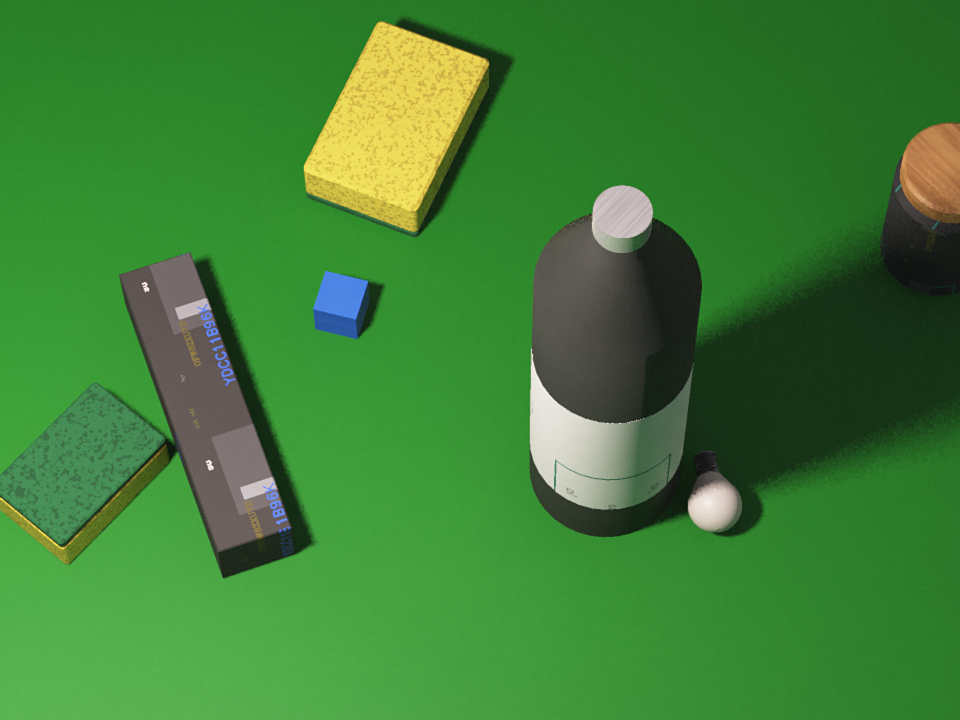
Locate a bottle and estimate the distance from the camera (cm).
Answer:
(611, 366), 173.8 cm

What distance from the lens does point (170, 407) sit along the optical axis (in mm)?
1933

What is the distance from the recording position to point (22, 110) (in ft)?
6.780

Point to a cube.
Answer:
[341,305]

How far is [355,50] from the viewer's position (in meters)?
2.084

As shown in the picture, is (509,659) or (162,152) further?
(162,152)

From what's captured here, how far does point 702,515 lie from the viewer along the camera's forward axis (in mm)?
1919

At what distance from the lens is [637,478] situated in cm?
187.1

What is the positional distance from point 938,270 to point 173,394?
453 mm

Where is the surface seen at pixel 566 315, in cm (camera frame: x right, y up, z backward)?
(4.4, 2.3, -172.7)

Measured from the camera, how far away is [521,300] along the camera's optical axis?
200.7cm

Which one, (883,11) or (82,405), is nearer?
(82,405)

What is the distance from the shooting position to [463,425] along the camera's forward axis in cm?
197.1

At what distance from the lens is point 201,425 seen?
75.89 inches

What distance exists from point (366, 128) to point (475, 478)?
8.94 inches

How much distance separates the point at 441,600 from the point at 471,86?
322mm

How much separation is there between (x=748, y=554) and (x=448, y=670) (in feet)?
0.612

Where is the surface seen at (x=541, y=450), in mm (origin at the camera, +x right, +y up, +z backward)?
(34, -51, -1883)
